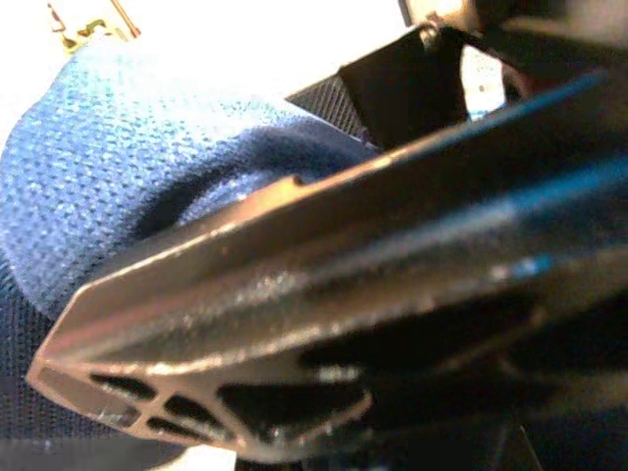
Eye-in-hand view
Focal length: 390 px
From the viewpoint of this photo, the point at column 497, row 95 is 11.6 in away.
